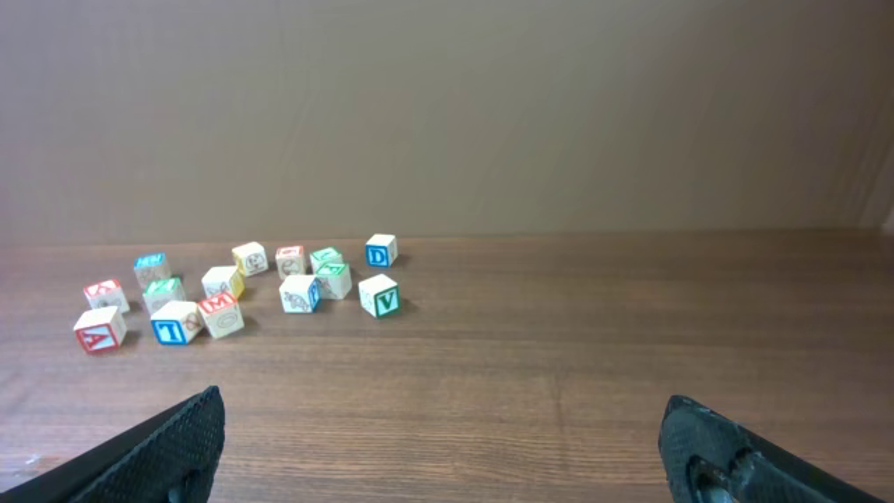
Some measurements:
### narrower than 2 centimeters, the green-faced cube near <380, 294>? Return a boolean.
False

